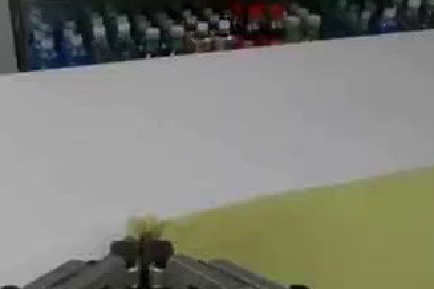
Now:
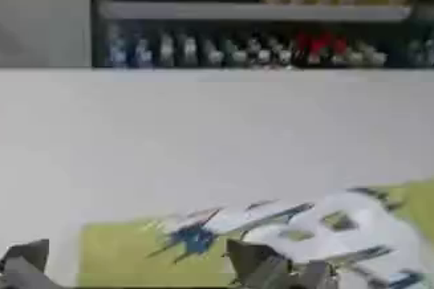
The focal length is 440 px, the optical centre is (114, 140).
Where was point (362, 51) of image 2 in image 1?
[298, 14]
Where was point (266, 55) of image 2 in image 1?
[204, 27]
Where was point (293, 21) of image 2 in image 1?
out of view
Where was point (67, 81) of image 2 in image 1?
[5, 92]
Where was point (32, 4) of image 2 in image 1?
out of view
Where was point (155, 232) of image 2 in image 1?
out of view
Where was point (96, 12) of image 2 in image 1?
out of view
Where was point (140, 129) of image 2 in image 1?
[132, 157]
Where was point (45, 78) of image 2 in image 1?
out of view
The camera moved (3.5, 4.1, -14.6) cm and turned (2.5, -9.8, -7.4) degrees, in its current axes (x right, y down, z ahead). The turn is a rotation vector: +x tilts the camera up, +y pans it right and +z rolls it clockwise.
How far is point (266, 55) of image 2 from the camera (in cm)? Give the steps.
Same point in image 1: (204, 27)
Lens distortion: small
Corrected for the turn = (204, 27) rotated by (-2.5, 9.8, 7.4) degrees = (298, 60)
Shift in x = 298 - 266 = 32 px
Pixels from centre = 298 - 114 = 184 px
Depth = (focal length * move right - pixels from centre * move ahead) / shift = (440 * 3.5 - 184 * (-14.6)) / 32 = (1540 - (-2686.4)) / 32 = 4226.4 / 32 = 132.1 cm
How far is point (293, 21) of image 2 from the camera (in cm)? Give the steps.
Same point in image 1: out of view, so can't triangulate
Estimated depth ~ 143.6 cm
